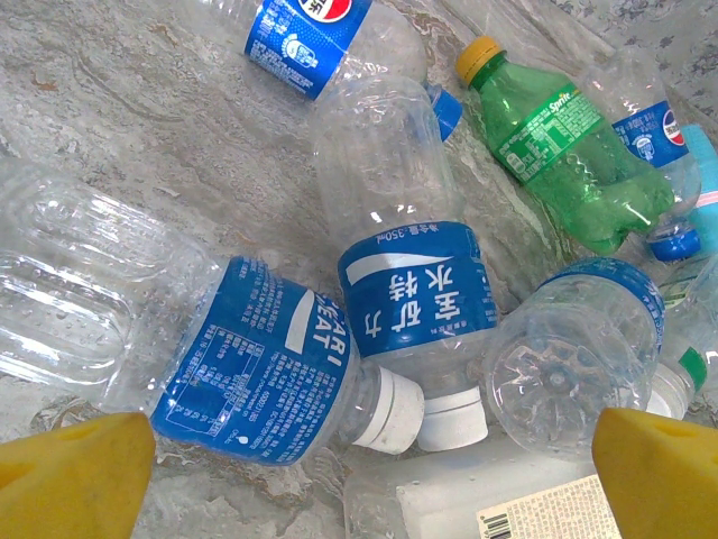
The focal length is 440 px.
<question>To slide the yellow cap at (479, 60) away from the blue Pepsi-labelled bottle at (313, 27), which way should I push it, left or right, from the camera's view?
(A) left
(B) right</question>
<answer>(B) right</answer>
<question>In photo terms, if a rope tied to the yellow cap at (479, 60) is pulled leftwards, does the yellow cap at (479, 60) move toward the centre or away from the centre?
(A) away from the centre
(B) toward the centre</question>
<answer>(B) toward the centre</answer>
